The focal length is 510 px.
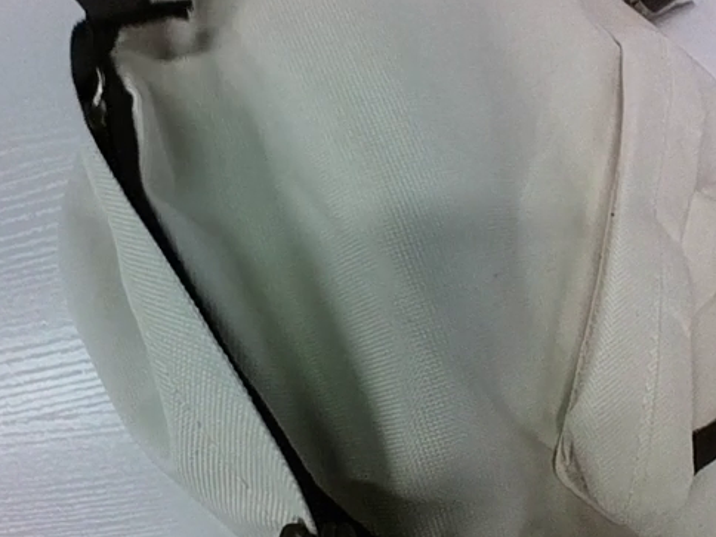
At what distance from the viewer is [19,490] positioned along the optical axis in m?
0.166

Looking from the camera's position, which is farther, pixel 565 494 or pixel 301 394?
pixel 565 494

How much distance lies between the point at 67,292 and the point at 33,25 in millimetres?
139

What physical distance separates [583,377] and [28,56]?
28.5 centimetres

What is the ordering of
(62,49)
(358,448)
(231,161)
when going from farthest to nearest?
(62,49) → (231,161) → (358,448)

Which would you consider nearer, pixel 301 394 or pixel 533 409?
pixel 301 394

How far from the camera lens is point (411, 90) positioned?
0.189m

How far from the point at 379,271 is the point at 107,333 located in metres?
0.098

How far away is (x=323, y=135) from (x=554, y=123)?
0.358 feet

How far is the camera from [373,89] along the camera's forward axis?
18.3 cm

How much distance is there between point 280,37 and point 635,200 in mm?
170

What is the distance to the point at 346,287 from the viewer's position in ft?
0.535

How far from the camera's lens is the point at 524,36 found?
21.6cm

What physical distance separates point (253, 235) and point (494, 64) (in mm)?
131

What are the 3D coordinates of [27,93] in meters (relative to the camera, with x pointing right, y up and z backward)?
(-0.151, 0.083, -0.192)

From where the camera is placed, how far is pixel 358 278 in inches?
6.48

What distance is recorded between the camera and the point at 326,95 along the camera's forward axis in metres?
0.178

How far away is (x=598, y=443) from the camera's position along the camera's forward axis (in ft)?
0.600

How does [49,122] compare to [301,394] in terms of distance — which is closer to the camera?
[301,394]

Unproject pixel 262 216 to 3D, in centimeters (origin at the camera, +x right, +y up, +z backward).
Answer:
(-3.2, 1.7, -16.8)

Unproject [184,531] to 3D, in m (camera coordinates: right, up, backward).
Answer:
(-0.071, -0.109, -0.183)

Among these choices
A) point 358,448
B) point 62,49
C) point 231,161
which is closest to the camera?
point 358,448

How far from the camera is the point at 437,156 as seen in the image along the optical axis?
0.186 meters
